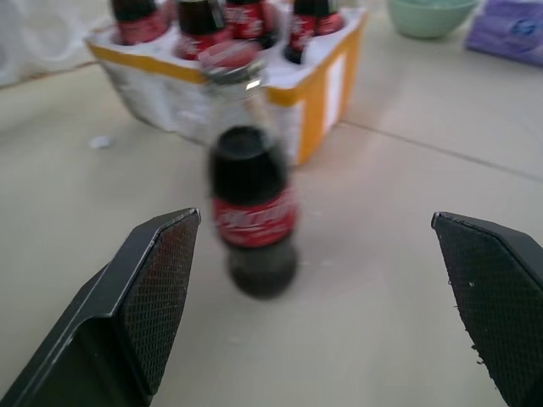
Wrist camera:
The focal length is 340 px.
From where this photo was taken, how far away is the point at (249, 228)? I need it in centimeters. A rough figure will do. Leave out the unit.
19
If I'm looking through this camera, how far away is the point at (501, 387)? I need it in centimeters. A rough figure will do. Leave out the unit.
7
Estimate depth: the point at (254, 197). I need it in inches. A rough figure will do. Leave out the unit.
7
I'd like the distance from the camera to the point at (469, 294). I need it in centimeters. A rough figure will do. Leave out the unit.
8
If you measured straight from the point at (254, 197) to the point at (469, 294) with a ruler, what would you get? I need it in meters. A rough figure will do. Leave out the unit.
0.12
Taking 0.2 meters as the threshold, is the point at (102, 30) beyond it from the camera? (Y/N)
Y
